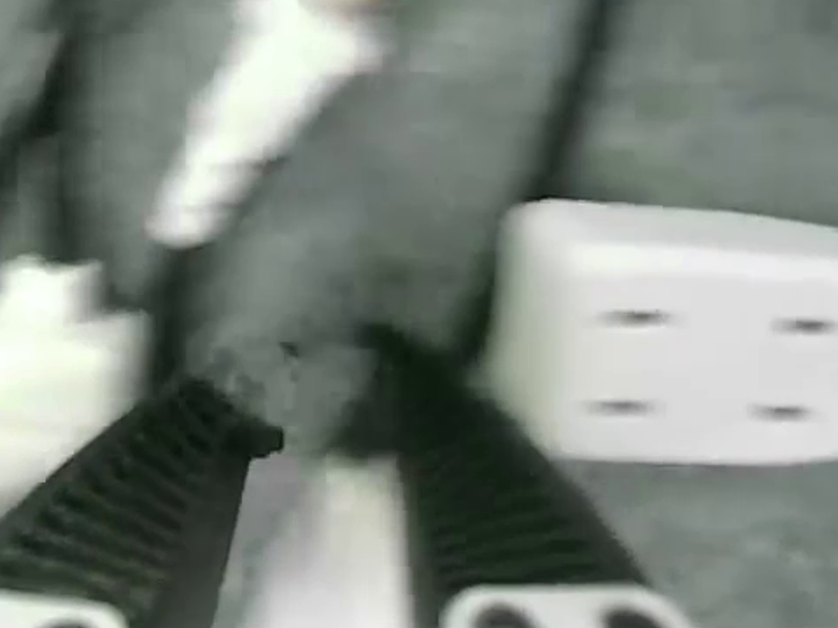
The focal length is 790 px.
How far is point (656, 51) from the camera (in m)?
0.102
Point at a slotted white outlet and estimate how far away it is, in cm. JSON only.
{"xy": [712, 337], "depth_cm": 9.1}
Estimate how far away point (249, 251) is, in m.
0.111
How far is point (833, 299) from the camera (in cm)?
9.0
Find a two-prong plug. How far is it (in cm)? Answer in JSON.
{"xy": [265, 99], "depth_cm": 10.3}
